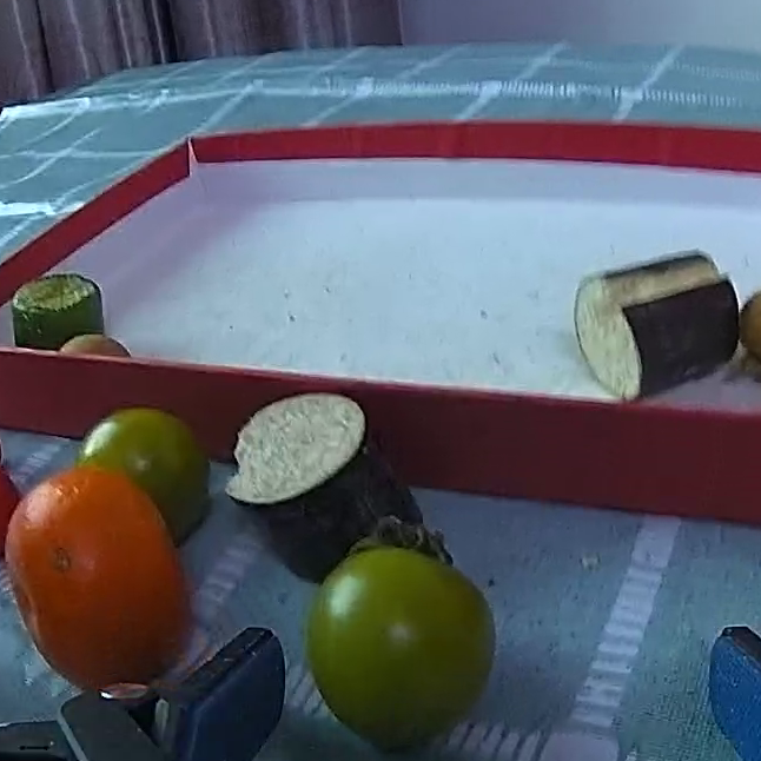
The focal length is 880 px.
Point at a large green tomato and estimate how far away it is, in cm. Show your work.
Position in the image: (399, 634)
Edge pixels: (322, 584), (473, 704)
Size in the image = √((473 − 322)² + (704 − 584)²) = 193 px
Physical size ≈ 3.3 cm
Distance from the camera = focal length × physical size ÷ size in the image = 880 × 3.3 ÷ 193 = 15.0 cm
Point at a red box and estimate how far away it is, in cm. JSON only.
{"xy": [405, 272], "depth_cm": 31.0}
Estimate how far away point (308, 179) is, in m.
0.376
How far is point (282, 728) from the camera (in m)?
0.159
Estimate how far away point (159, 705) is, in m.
0.095
